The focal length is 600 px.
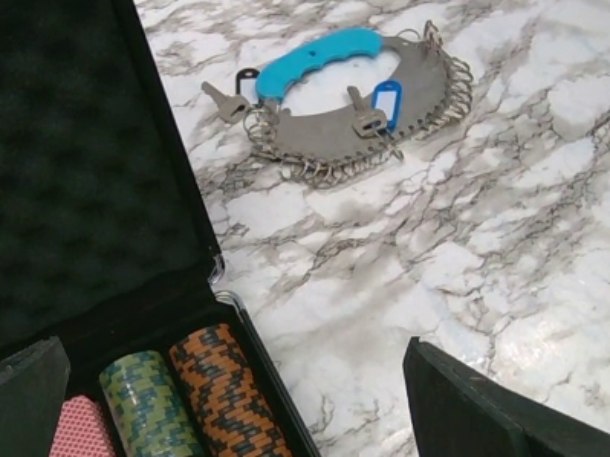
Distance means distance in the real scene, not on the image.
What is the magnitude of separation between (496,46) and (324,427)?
35.4 centimetres

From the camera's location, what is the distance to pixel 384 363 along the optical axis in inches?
14.87

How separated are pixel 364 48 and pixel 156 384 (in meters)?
0.333

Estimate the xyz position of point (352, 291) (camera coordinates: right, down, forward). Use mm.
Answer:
(31, 43, 405)

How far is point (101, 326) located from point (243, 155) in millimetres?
182

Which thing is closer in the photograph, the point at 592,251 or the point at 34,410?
the point at 34,410

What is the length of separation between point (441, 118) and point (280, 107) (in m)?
0.126

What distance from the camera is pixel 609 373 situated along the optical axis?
0.376 metres

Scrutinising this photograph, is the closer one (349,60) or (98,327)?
(98,327)

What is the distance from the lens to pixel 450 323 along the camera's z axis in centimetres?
39.3

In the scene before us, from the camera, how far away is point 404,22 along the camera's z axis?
0.546 metres

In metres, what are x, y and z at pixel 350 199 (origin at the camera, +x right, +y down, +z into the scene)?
(0.033, -0.020, 0.445)

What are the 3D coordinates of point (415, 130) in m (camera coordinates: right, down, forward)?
(0.083, -0.074, 0.475)

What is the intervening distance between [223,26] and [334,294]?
10.99 inches

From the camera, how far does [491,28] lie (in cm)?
54.0

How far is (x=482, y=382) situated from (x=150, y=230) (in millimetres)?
260

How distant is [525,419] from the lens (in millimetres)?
95

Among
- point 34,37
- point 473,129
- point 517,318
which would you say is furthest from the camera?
point 473,129

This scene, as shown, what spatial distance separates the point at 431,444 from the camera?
5.05 inches

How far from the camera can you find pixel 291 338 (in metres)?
0.386

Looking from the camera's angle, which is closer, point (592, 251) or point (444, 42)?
point (592, 251)

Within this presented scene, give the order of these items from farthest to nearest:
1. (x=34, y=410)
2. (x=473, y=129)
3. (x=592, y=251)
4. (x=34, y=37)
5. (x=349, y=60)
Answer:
(x=349, y=60) > (x=473, y=129) > (x=592, y=251) > (x=34, y=37) > (x=34, y=410)

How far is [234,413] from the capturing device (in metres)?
0.313
